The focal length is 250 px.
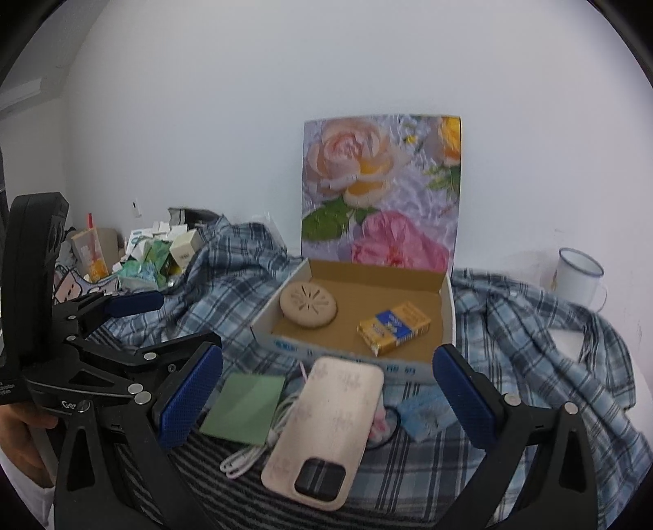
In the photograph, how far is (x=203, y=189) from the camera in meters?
0.62

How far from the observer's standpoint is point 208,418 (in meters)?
0.20

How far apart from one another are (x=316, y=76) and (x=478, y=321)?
1.716 feet

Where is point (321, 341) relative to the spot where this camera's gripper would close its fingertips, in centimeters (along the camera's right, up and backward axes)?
(-0.7, -5.2, -18.9)

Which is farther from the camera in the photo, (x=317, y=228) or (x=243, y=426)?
(x=317, y=228)

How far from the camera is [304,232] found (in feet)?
1.63

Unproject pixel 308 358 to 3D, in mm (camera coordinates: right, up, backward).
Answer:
(-20, -100, -282)

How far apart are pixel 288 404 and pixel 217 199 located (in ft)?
1.89

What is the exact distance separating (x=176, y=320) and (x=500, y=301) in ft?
1.64

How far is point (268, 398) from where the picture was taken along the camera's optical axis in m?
0.23

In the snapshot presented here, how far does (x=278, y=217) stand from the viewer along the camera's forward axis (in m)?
0.58

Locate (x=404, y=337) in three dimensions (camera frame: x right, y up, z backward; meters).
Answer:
(0.095, -0.079, -0.288)

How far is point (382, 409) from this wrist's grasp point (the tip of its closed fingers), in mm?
126

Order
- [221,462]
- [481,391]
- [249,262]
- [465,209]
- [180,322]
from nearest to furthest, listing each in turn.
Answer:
[481,391]
[221,462]
[180,322]
[465,209]
[249,262]

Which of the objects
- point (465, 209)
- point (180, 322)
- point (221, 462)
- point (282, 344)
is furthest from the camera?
point (465, 209)

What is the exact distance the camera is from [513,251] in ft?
1.30

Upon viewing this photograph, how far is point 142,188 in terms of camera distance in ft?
2.44

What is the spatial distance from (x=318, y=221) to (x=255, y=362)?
0.29 meters

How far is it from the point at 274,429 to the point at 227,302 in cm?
23.7

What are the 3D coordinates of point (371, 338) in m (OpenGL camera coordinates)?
(0.054, -0.080, -0.291)

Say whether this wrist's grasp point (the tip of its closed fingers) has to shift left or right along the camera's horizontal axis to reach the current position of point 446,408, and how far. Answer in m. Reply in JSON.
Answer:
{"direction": "right", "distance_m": 0.109}

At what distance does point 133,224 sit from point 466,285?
1245 millimetres

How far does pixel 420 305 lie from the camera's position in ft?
1.18

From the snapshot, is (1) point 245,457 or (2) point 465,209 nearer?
(1) point 245,457

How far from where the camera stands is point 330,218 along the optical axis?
46.3cm

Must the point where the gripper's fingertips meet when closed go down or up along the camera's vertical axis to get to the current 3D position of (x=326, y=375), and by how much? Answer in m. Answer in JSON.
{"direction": "down", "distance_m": 0.063}

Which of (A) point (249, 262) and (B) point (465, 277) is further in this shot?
(A) point (249, 262)
